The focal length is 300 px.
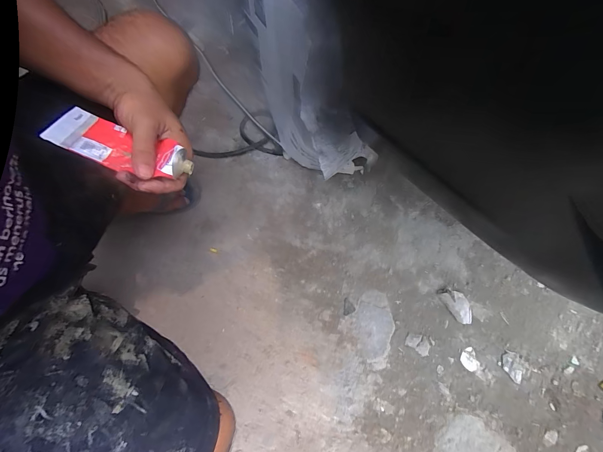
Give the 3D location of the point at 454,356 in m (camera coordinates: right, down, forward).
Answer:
(0.337, 0.288, 0.669)

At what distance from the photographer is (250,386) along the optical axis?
2.098 feet

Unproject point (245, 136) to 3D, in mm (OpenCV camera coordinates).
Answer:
(-184, -293, 1001)

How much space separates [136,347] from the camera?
1.294ft

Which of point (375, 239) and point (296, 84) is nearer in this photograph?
point (296, 84)

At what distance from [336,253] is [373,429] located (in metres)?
0.39

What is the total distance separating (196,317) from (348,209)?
0.48 m

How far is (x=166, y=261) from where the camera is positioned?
783mm

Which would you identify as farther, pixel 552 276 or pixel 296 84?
pixel 296 84

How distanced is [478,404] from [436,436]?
0.363ft

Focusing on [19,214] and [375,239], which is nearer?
[19,214]

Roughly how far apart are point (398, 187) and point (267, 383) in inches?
24.62

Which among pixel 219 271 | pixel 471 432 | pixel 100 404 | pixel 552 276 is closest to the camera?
pixel 100 404

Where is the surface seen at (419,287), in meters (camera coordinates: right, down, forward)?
(0.289, 0.150, 0.746)

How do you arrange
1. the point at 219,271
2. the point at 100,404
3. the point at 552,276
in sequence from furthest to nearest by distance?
1. the point at 219,271
2. the point at 552,276
3. the point at 100,404

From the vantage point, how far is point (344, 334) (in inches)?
26.92

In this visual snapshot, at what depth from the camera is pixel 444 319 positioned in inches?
27.79

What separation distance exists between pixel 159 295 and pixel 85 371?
39.8 cm

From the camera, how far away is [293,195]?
34.89 inches

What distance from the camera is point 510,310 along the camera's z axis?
0.72m

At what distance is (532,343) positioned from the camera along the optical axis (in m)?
0.69

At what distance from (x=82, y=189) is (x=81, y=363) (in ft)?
0.91

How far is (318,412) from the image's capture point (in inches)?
24.40
